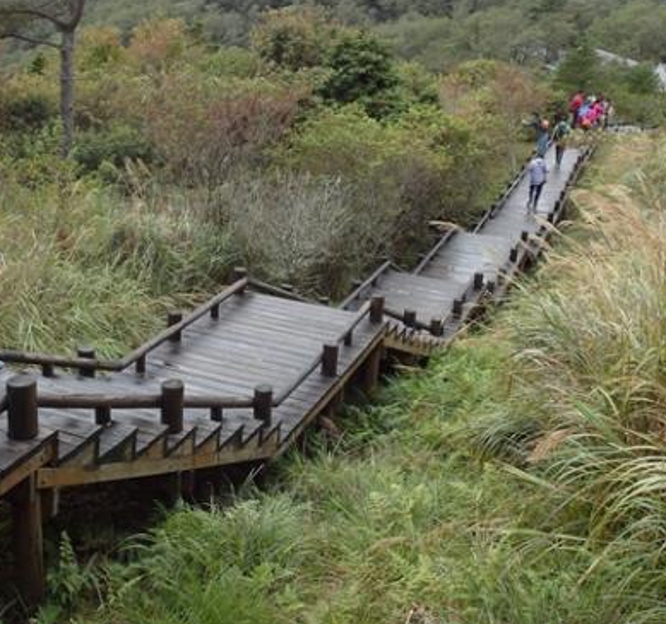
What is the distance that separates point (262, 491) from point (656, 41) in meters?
57.7

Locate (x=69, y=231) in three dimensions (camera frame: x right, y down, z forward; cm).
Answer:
(-304, -92, 879)

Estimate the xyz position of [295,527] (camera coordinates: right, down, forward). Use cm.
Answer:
(-22, 120, 453)

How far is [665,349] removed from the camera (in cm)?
426

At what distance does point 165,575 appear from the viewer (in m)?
4.22

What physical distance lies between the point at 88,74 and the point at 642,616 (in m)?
19.6

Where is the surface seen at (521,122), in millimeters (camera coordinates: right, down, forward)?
(6064, -6183, 25745)

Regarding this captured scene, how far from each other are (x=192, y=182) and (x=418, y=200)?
5022 mm

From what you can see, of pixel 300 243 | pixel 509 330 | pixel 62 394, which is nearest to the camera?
pixel 62 394

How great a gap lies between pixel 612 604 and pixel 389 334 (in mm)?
5544

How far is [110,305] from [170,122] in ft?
20.1

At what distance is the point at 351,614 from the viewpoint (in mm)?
3678

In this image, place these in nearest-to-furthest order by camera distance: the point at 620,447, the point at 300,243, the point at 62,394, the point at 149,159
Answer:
the point at 620,447
the point at 62,394
the point at 300,243
the point at 149,159

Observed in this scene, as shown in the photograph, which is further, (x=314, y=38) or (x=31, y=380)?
(x=314, y=38)

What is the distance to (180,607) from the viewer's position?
3894 millimetres

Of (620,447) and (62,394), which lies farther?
(62,394)

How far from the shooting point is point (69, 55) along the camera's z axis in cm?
1553

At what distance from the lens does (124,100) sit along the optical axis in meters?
17.1

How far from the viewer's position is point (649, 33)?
54.9m

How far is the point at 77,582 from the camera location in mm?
4307

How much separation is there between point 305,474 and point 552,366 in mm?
1922

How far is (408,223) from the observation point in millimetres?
15690

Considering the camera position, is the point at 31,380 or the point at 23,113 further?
the point at 23,113
